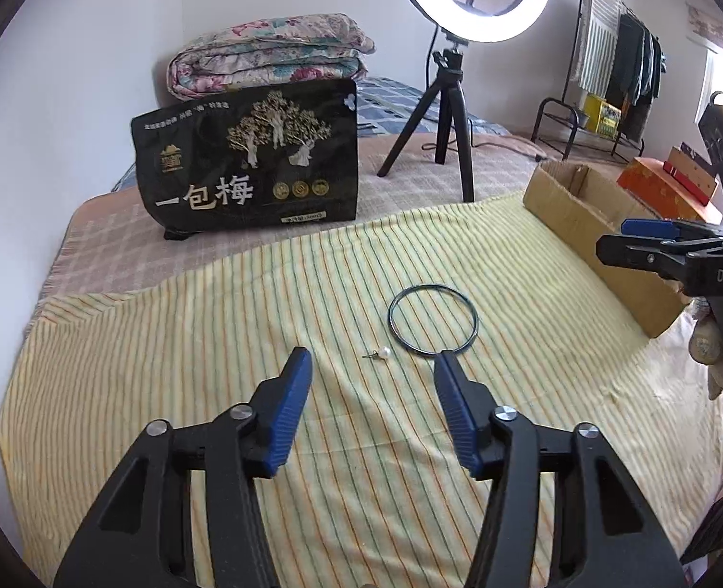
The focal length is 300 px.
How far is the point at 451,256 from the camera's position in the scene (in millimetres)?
271

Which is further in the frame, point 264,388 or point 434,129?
point 434,129

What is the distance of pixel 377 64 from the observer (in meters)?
1.24

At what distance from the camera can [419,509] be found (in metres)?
0.13

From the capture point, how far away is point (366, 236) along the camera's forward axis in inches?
11.23

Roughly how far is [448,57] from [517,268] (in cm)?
25.6

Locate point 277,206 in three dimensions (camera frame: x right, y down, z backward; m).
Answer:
(-0.085, -0.086, -0.279)

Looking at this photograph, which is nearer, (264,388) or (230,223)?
(264,388)

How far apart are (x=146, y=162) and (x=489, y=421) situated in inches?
13.39

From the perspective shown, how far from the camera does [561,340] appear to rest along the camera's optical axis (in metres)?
0.21

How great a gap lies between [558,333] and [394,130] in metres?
0.54

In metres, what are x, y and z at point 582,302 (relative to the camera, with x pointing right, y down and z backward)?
(0.218, 0.011, -0.234)

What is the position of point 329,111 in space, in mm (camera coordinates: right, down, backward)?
(-30, -164, -231)

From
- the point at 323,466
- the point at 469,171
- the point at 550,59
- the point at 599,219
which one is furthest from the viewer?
the point at 550,59

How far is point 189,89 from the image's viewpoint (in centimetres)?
67.3

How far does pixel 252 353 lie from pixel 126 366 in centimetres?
11.2

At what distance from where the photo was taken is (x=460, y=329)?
21.6cm

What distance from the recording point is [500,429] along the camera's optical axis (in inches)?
2.71

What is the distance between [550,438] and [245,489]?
80 mm

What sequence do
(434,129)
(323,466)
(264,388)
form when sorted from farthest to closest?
1. (434,129)
2. (323,466)
3. (264,388)

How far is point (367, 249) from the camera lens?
27.4 cm

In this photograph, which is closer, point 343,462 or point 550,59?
point 343,462

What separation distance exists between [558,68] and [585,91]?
11.54 inches
